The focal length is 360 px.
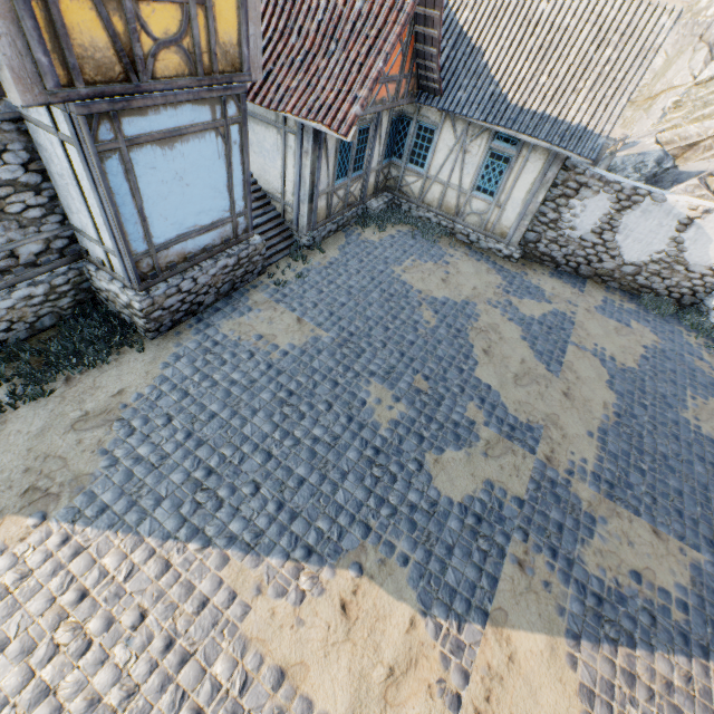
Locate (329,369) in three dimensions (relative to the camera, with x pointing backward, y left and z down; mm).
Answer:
(-7535, 577, 271)

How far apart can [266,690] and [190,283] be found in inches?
263

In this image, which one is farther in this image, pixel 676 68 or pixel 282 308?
pixel 676 68

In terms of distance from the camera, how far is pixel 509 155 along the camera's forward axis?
1037cm

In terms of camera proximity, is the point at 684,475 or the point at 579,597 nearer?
the point at 579,597

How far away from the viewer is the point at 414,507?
19.4 ft

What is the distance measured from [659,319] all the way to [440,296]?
7.21 m

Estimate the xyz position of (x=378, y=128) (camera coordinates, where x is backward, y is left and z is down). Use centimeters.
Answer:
(-1047, -64, -669)

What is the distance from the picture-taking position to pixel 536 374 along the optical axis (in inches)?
335

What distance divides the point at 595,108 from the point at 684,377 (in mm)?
7313

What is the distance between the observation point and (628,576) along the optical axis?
5.74m

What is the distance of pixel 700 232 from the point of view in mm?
10211

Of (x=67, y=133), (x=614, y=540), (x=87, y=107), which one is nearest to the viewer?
(x=87, y=107)

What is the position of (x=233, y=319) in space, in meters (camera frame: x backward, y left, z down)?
(-8.03, 2.77, -0.84)

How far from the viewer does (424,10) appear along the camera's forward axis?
807cm

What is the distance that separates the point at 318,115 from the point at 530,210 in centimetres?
703

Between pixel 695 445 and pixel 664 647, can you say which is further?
pixel 695 445

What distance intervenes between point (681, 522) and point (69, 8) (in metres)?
11.9

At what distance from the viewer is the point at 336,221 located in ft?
36.2

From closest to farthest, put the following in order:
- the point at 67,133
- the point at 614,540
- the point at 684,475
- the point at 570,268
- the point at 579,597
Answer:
the point at 67,133, the point at 579,597, the point at 614,540, the point at 684,475, the point at 570,268

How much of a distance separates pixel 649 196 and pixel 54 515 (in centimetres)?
1499

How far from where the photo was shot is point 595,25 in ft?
29.7

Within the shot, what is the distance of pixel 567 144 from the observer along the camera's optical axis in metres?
9.24
